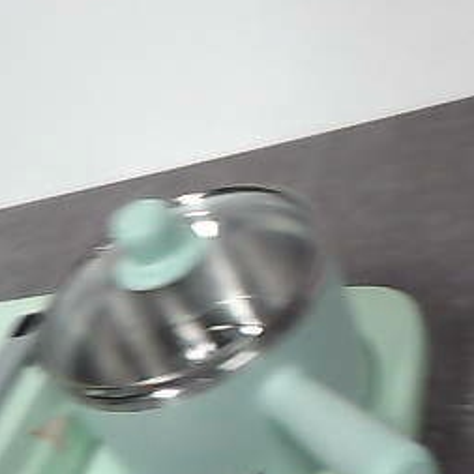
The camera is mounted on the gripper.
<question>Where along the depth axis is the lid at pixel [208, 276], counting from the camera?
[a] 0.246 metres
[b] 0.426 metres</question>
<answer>b</answer>
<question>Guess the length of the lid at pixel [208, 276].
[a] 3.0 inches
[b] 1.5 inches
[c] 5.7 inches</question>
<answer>c</answer>
